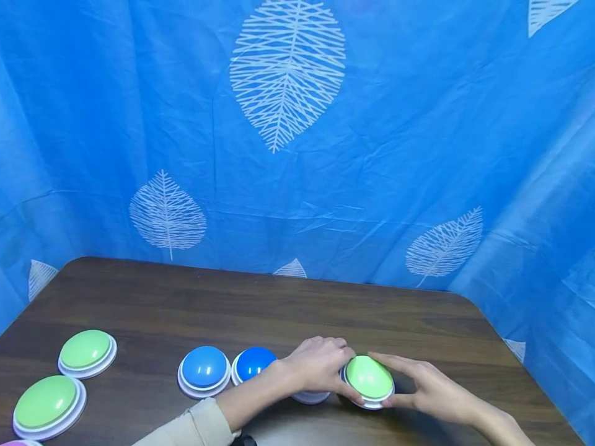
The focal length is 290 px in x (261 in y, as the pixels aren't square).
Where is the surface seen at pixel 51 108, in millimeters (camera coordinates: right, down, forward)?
(-402, -209, 424)

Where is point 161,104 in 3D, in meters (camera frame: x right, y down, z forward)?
(-0.216, -0.209, 0.435)

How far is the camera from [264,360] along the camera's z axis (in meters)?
0.497

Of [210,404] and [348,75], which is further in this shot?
[348,75]

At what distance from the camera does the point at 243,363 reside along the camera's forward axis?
486 mm

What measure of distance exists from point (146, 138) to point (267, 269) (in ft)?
1.389

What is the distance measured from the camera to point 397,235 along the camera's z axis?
67.7 cm

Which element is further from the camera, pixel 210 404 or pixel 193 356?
pixel 193 356

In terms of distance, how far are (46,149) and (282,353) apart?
0.592 m

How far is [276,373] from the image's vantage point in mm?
410

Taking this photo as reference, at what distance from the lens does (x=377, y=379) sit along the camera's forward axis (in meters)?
0.487

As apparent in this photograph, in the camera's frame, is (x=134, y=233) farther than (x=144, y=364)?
Yes

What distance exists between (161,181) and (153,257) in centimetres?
24.7

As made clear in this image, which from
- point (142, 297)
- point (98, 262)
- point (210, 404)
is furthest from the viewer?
point (98, 262)

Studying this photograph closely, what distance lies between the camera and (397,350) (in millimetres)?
612

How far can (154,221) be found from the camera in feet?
1.919

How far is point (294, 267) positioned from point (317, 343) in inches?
10.04

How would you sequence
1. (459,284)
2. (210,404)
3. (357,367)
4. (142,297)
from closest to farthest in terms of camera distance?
(210,404)
(357,367)
(142,297)
(459,284)

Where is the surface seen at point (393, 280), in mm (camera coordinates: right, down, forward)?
(236, 161, 769)

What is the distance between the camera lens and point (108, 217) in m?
0.570

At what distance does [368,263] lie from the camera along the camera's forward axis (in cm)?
71.4

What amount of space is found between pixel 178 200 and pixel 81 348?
1.070ft

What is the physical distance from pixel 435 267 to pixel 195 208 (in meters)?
0.578
